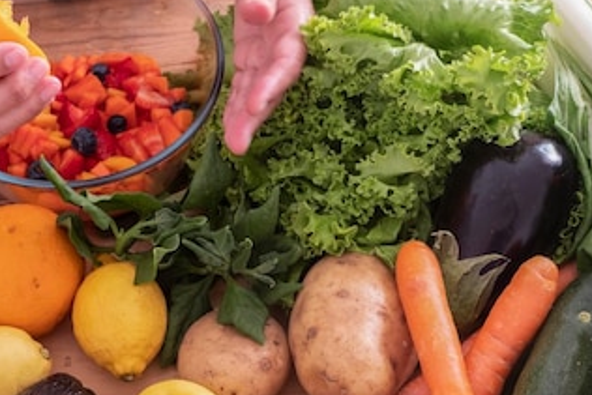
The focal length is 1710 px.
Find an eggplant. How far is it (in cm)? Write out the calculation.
Location: (510, 199)
Endpoints: (454, 234), (574, 158)
Apparent span = sqrt((574 - 454)**2 + (234 - 158)**2) = 142 px
Real span ~ 8.7 cm
Distance = focal length * real span / apparent span = 1710 * 8.7 / 142 = 104.8 cm
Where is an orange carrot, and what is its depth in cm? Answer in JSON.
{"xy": [495, 358], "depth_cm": 104.2}
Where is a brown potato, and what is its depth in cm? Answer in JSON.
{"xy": [349, 334], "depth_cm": 102.6}
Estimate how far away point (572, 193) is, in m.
1.060
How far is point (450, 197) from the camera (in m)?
1.064
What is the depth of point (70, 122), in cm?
108.7
